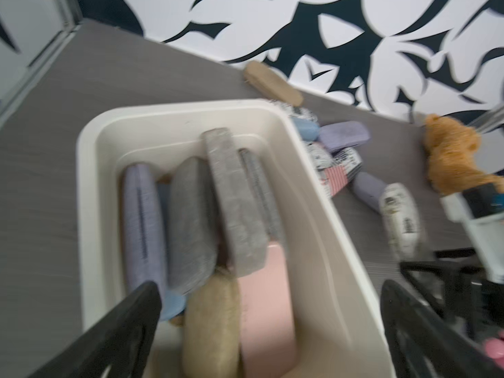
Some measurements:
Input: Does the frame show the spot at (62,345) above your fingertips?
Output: no
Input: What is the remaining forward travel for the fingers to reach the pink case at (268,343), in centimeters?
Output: 9.0
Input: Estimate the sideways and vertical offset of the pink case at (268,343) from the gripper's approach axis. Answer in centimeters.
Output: 0.5 right and 20.9 down
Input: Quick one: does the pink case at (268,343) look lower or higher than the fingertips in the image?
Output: lower
